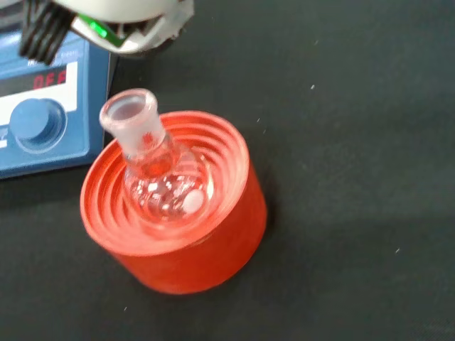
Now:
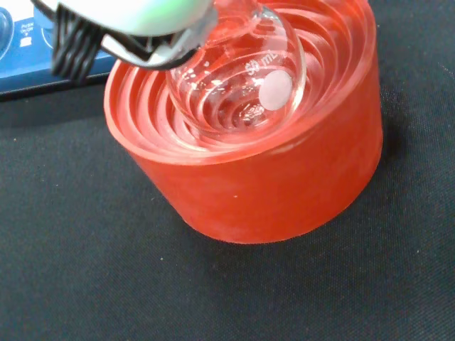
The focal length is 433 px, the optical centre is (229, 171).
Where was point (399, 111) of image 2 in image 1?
[275, 197]
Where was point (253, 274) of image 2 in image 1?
[187, 314]
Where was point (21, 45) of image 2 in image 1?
[0, 146]
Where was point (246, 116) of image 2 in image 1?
[177, 213]
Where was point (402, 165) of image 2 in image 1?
[276, 234]
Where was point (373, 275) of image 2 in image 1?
[259, 308]
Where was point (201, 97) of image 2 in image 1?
[148, 205]
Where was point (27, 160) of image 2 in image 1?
[10, 239]
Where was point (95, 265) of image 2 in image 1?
[77, 318]
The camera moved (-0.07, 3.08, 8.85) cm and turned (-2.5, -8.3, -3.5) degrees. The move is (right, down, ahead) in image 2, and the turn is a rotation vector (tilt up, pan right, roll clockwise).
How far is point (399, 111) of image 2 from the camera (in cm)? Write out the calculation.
Match in image 1: (275, 197)
Lens distortion: small
With the camera's turn undone = (275, 197) rotated by (2.5, 8.3, 3.5) degrees = (339, 183)
Shift in y = 183 - 111 = 72 px
Pixels from centre = 183 - 171 = 12 px
Depth = (focal length * move down - pixels from centre * move ahead) / shift = (433 * 3.08 - 12 * 8.85) / 72 = (1333.64 - 106.2) / 72 = 1227.44 / 72 = 17.0 cm
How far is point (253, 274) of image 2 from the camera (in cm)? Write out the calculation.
Match in image 1: (187, 314)
Lens distortion: small
With the camera's turn undone = (187, 314) rotated by (2.5, 8.3, 3.5) degrees = (242, 292)
Shift in y = 292 - 274 = 18 px
Pixels from centre = 292 - 171 = 121 px
Depth = (focal length * move down - pixels from centre * move ahead) / shift = (433 * 3.08 - 121 * 8.85) / 18 = (1333.64 - 1070.85) / 18 = 262.79 / 18 = 14.6 cm
